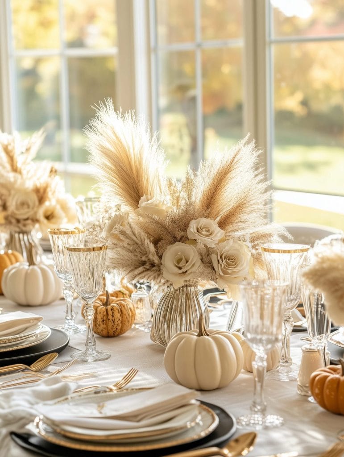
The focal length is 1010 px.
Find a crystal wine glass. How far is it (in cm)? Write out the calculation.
Pixel: (261, 341)
Endpoints: (259, 429), (264, 281)
Size in the image = √((264 − 259)² + (429 − 281)²) = 148 px
Actual size ≈ 21.1 cm
Distance from the camera = focal length × actual size ÷ size in the image = 1010 × 21.1 ÷ 148 = 144.0 cm
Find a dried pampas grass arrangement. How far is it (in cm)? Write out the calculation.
Pixel: (178, 208)
Endpoints: (87, 146), (262, 261)
Size in the image = √((262 − 87)² + (261 − 146)²) = 209 px
Actual size ≈ 37.2 cm
Distance from the camera = focal length × actual size ÷ size in the image = 1010 × 37.2 ÷ 209 = 179.8 cm
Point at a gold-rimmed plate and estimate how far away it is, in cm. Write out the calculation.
Pixel: (140, 445)
Endpoints: (35, 433), (215, 427)
Size in the image = √((215 − 35)² + (433 − 427)²) = 180 px
Actual size ≈ 24.5 cm
Distance from the camera = focal length × actual size ÷ size in the image = 1010 × 24.5 ÷ 180 = 137.5 cm
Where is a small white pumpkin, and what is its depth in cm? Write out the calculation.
Pixel: (204, 358)
Endpoints: (163, 358), (243, 358)
Size in the image = 243 − 163 = 80 px
Actual size ≈ 12.6 cm
Distance from the camera = focal length × actual size ÷ size in the image = 1010 × 12.6 ÷ 80 = 159.1 cm
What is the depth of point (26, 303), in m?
2.217
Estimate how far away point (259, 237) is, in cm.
183.3
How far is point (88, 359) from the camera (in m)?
1.776
